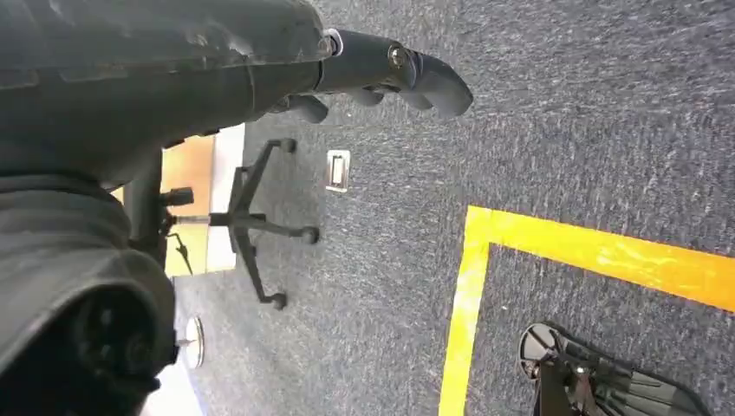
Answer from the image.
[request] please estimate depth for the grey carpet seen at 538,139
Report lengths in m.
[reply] 0.601 metres
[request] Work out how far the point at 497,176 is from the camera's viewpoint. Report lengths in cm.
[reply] 66.0 centimetres
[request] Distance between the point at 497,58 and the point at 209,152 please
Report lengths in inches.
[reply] 55.8 inches
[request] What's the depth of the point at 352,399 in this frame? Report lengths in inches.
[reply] 40.1 inches
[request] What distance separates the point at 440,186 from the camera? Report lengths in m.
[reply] 0.768 metres
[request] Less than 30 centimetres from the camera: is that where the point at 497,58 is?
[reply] No
